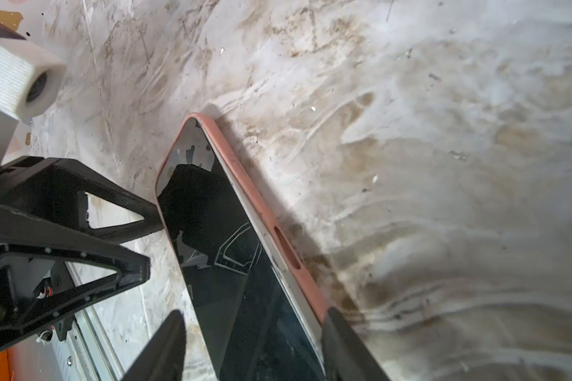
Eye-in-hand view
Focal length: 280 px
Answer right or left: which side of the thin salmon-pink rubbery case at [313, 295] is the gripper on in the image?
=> left
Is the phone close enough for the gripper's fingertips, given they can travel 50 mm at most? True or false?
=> True.
